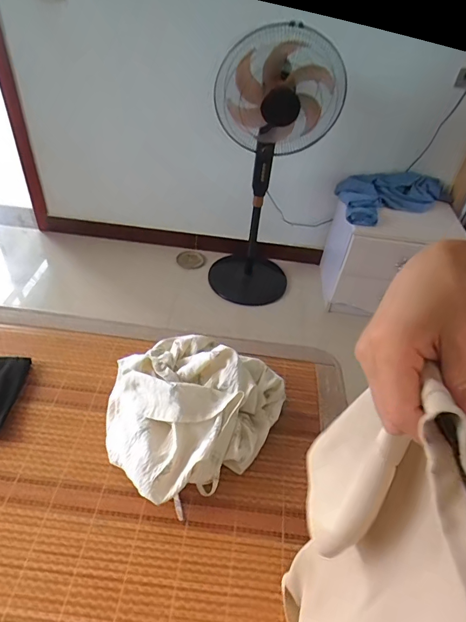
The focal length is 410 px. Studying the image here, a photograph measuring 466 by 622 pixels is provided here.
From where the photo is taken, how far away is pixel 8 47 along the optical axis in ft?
5.312

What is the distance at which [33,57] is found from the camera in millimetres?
1630

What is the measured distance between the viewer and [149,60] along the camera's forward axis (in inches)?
55.02

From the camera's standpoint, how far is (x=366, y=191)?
5.275 ft

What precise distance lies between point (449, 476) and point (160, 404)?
618 mm

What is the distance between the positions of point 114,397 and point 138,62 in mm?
1202

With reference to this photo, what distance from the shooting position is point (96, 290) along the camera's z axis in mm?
2022

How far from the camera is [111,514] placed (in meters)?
0.706

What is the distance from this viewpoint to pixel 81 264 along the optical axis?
6.551ft

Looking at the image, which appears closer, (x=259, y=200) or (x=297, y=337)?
(x=259, y=200)

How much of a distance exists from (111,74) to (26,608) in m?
1.615

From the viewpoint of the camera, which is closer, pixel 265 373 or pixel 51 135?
pixel 265 373

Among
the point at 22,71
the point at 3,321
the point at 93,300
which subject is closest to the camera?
the point at 3,321

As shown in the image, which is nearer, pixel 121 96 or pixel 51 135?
pixel 121 96

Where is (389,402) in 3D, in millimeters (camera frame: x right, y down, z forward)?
(83, 48, 216)

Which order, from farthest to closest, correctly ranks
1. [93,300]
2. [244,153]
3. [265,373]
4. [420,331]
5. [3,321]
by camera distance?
[93,300] > [244,153] > [3,321] > [265,373] > [420,331]

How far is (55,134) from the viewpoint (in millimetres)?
1816

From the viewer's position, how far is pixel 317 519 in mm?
405

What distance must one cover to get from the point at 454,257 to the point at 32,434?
0.808 metres

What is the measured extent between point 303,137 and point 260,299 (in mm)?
692

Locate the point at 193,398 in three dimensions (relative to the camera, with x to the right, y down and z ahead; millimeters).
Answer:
(-75, 166, 771)

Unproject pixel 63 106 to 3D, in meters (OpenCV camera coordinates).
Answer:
(-0.706, -0.852, 1.700)

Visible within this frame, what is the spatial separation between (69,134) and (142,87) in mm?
480
